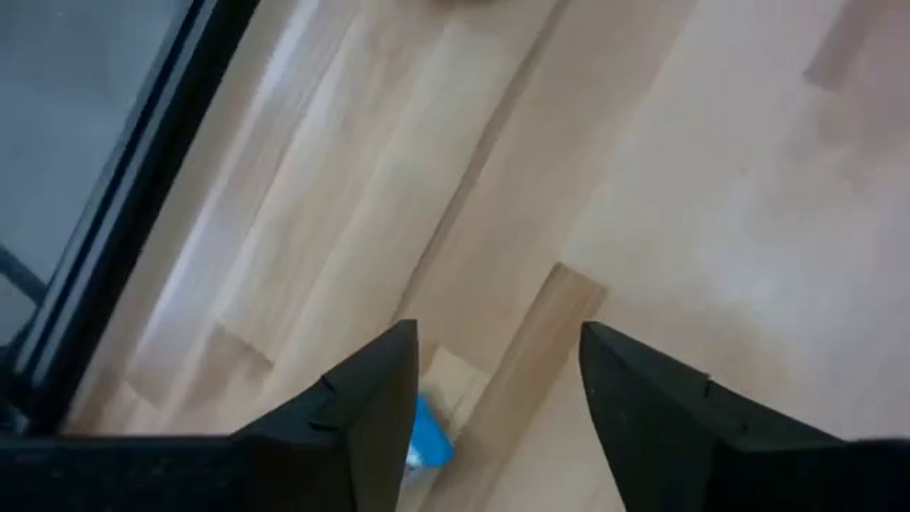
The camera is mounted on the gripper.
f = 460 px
Estimate the distance between the fingertips and the blue-and-white bar seen at (425,437). In centimeters, please. Leave out the unit.
Answer: 8.6
